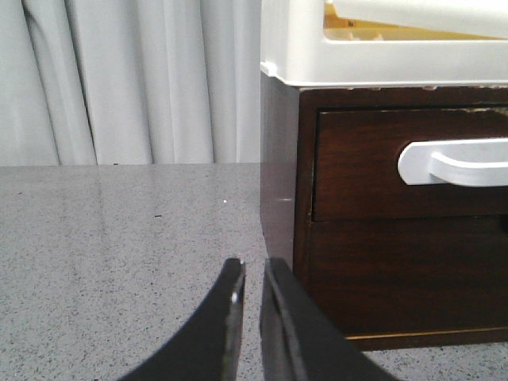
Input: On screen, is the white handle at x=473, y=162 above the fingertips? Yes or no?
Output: Yes.
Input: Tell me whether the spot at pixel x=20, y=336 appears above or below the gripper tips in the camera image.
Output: Below.
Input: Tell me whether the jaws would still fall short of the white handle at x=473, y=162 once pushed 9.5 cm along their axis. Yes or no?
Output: Yes.
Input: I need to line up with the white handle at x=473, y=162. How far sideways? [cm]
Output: right by 14.2
